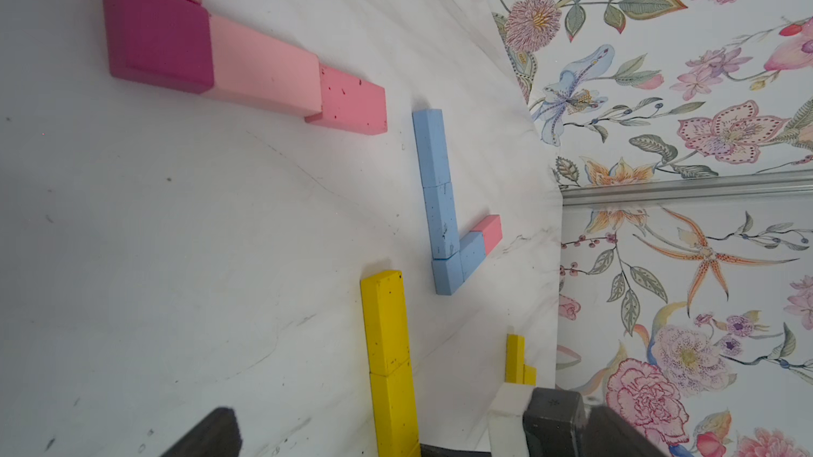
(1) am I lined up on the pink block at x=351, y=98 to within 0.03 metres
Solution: no
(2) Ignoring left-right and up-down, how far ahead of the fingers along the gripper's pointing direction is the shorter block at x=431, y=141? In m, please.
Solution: Around 0.236 metres to go.
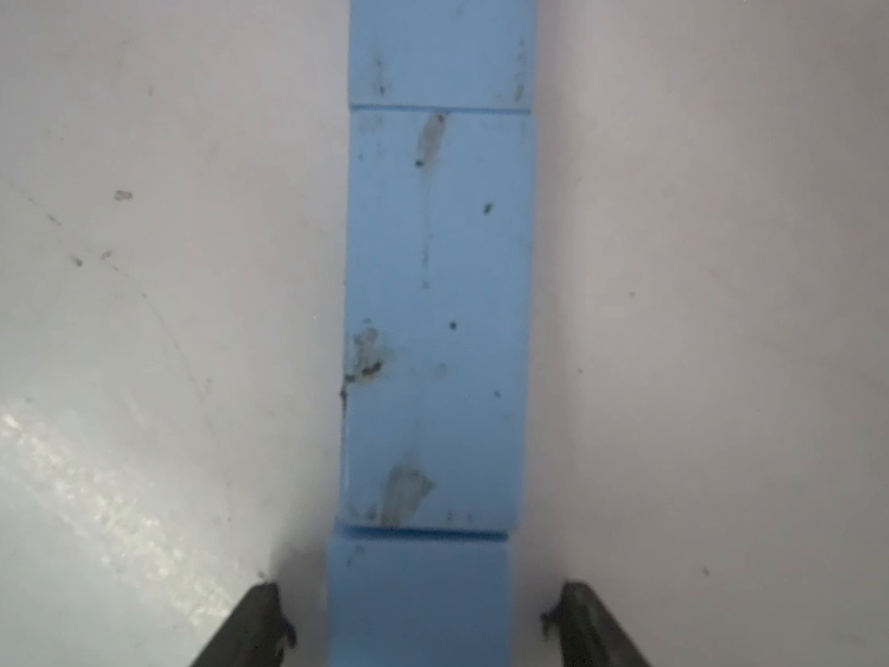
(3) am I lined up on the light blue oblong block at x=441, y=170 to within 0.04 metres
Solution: no
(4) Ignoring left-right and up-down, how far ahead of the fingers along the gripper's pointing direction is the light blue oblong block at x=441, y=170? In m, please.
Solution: Around 0.021 metres to go.
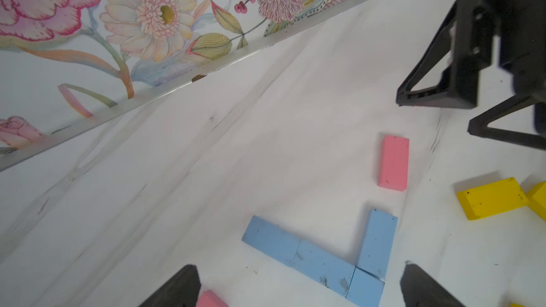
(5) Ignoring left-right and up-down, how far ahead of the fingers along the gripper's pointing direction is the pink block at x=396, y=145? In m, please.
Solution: Around 0.177 metres to go.
